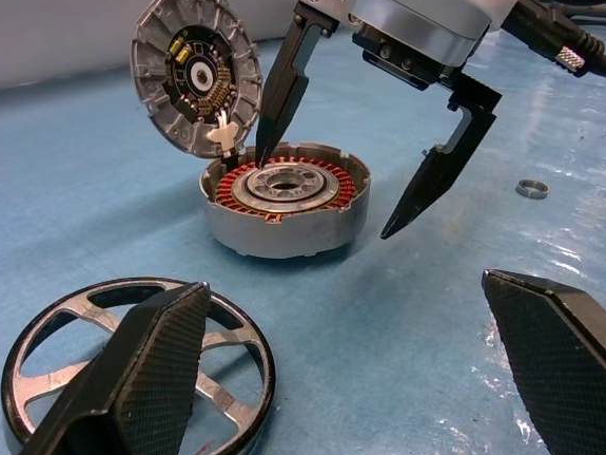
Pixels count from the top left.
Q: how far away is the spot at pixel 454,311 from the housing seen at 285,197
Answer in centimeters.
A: ~10.2 cm
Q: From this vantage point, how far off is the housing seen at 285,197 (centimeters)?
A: ~22.2 cm
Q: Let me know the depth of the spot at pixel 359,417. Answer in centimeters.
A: ~15.2 cm
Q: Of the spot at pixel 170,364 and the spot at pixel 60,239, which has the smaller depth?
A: the spot at pixel 170,364
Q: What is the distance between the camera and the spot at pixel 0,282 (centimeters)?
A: ~21.0 cm
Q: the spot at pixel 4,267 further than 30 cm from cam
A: no
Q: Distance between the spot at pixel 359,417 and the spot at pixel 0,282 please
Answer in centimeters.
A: ~19.0 cm
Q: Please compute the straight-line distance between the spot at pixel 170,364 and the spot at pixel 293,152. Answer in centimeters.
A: ~21.1 cm
